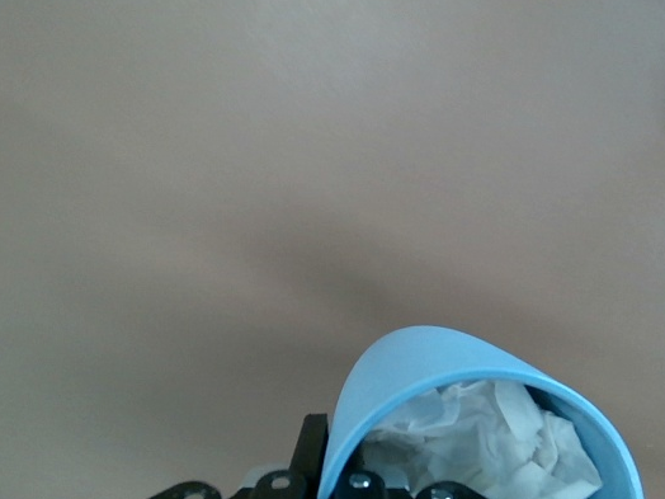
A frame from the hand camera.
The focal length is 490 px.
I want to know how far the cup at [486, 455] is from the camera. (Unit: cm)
It's 14.1 cm away.

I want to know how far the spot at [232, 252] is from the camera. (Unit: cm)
It's 43.9 cm away.

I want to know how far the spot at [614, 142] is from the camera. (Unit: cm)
It's 40.7 cm away.

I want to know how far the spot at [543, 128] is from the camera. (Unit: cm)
It's 40.6 cm away.

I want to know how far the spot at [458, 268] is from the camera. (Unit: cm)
It's 43.7 cm away.

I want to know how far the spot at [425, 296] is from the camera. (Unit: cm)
It's 44.5 cm away.

